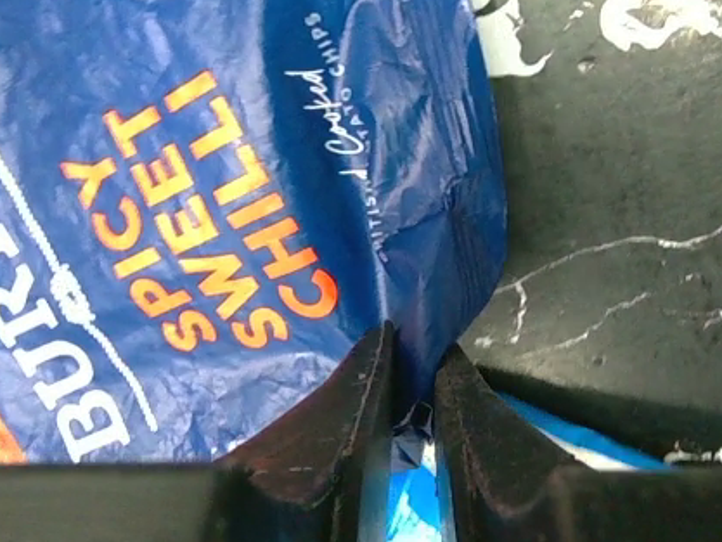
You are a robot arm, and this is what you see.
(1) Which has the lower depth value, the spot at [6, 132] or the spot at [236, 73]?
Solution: The spot at [236, 73]
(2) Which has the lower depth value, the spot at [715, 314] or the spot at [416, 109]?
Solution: The spot at [416, 109]
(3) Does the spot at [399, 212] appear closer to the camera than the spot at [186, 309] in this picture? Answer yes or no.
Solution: Yes
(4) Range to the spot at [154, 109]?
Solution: 14 cm
